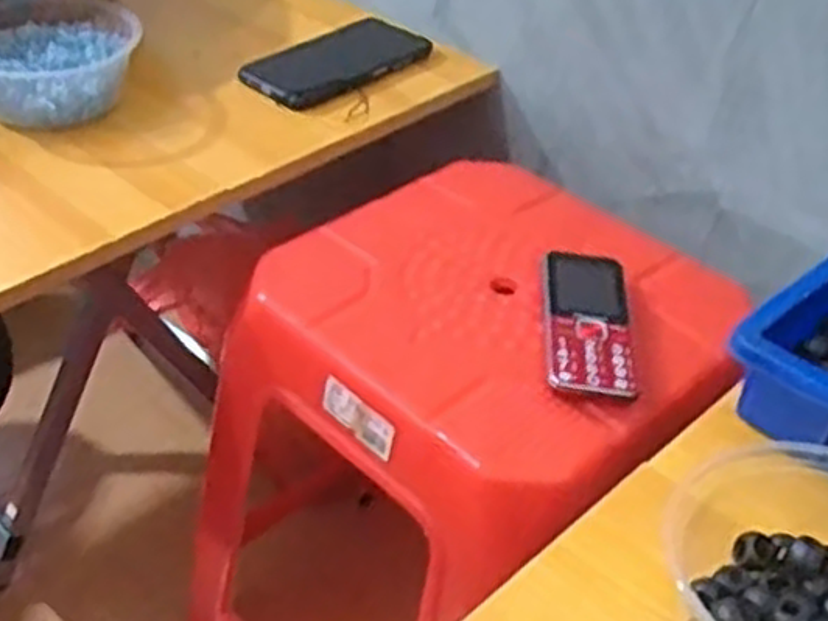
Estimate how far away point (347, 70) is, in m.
0.834
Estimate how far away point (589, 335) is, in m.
0.621
